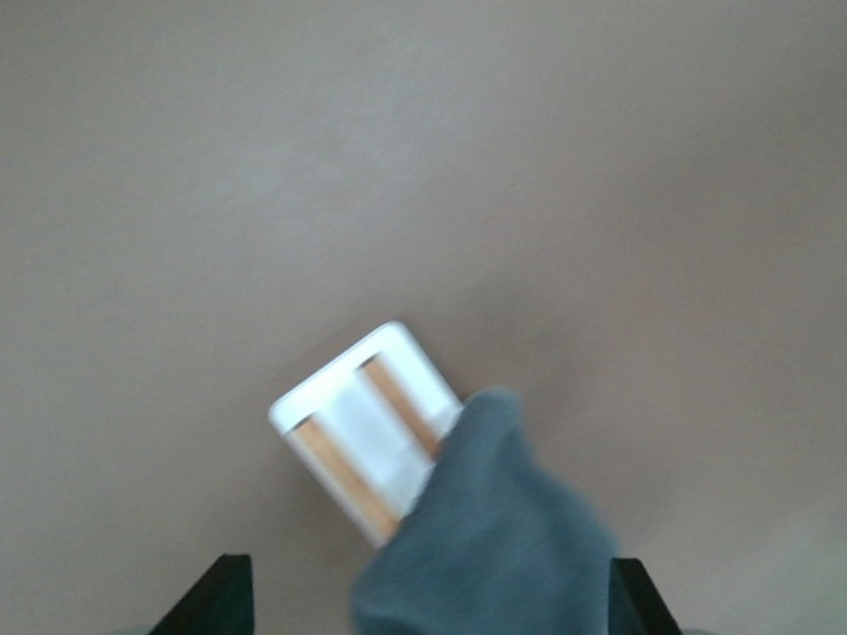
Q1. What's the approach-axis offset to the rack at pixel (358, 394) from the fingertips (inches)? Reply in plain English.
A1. Along the tool axis, the rack at pixel (358, 394) sits beyond the tool tip by 9.9 inches.

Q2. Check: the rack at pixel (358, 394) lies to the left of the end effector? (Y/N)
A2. Y

